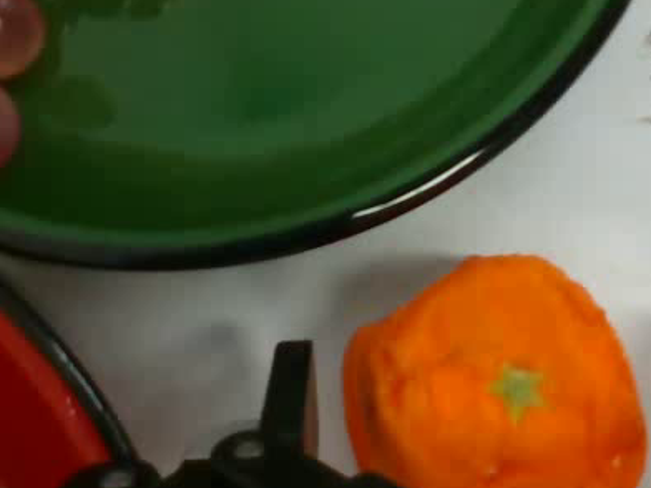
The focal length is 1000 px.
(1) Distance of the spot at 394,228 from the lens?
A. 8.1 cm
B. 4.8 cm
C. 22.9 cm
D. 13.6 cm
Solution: C. 22.9 cm
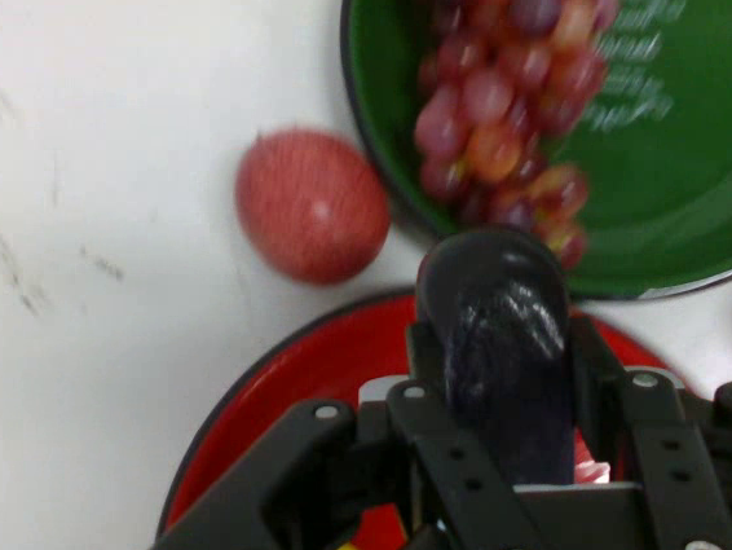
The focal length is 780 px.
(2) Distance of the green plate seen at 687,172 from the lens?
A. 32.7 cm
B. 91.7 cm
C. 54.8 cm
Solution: A. 32.7 cm
